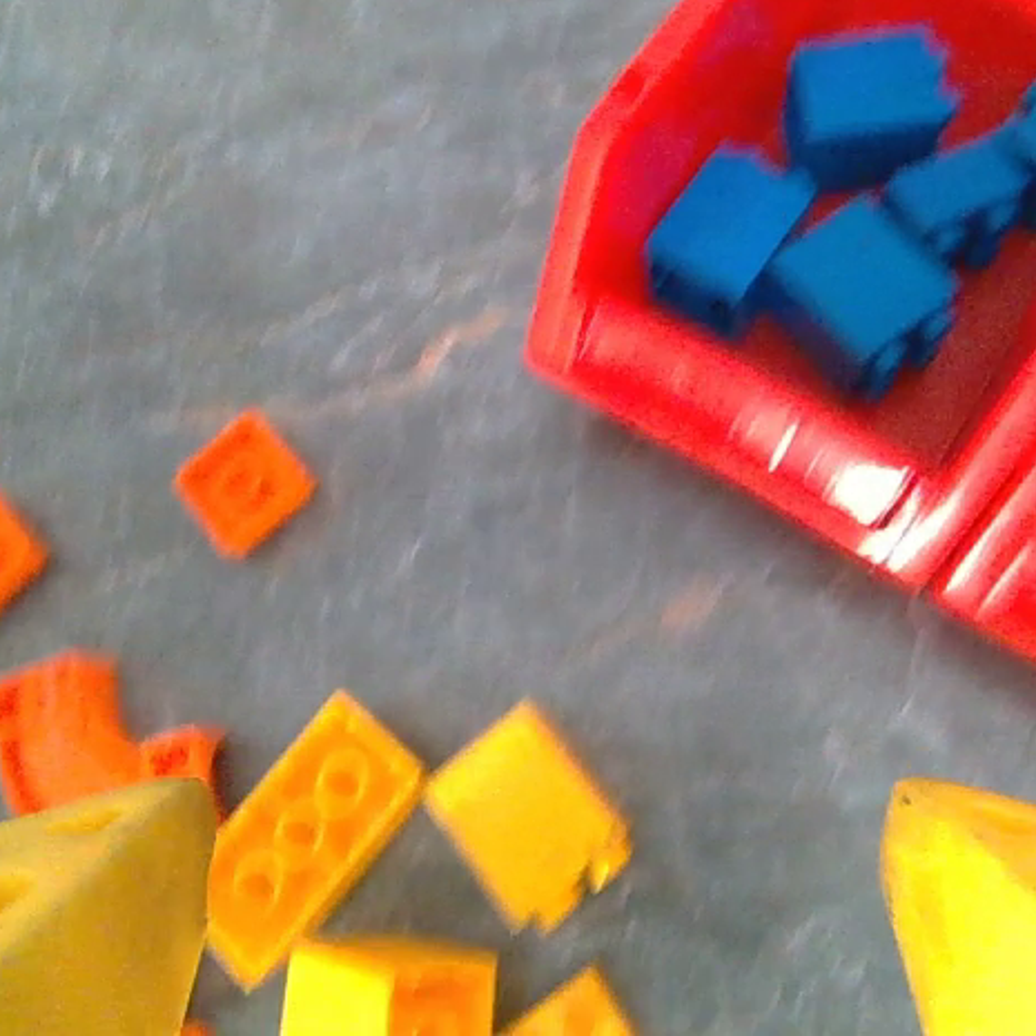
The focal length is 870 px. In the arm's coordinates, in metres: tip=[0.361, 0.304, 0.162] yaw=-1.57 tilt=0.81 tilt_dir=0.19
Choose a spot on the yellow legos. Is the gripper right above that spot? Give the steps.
Yellow legos: pixel (526, 814)
Going straight down, the gripper lands at: (653, 809)
Error right in the picture ≈ -0.027 m
Error up in the picture ≈ -0.001 m
Picture right, in the arm's axes = (cos(yaw), sin(yaw)) = (cos(-1.57), sin(-1.57)) = (0.001, -1.000)
Picture up, in the arm's axes = (-sin(yaw), cos(yaw)) = (1.000, 0.001)
Move = error right × picture right + error up × picture up = -0.027 × (0.001, -1.000) + (-0.001) × (1.000, 0.001) = (-0.001, 0.027) m
New position = tip + move = (0.361, 0.304) + (-0.001, 0.027) = (0.360, 0.331) m
Length of the move = √((-0.001)² + 0.027²) = 0.027 m
Lined up (within 0.02 m)? 0.027 ≥ 0.02, so no
